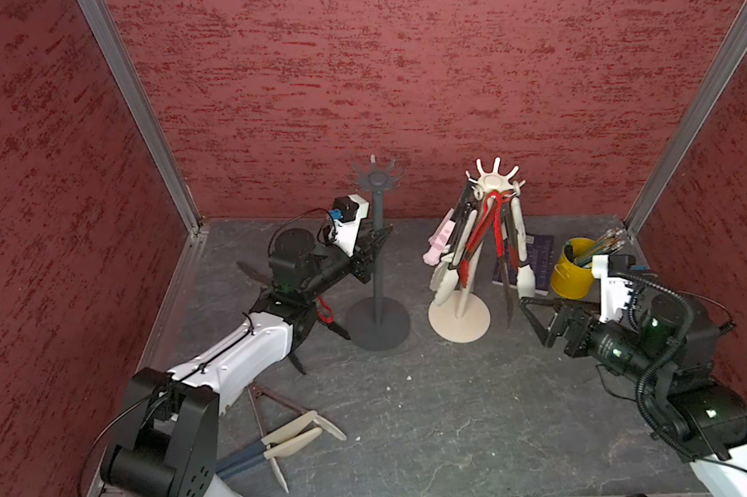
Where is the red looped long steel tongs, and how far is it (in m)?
(497, 197), 0.709 m
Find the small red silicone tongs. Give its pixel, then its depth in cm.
(494, 197), 70.3 cm
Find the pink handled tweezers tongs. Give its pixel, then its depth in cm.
(439, 239), 79.6 cm
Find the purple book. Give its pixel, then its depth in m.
(542, 247), 1.167 m
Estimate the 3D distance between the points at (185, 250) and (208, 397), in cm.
87.1
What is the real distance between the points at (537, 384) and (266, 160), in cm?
80.1
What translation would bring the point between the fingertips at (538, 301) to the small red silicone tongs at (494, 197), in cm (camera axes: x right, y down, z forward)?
-6.2, -15.7, 1.1
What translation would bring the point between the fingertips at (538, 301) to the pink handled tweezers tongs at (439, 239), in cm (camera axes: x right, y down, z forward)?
-13.8, -9.9, 10.5
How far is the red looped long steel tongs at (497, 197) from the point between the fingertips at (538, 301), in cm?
16.9
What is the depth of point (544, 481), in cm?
82.6
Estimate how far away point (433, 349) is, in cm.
99.3
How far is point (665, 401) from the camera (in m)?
0.506
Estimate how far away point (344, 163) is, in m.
1.113
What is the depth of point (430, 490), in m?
0.814
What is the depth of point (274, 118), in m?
1.024
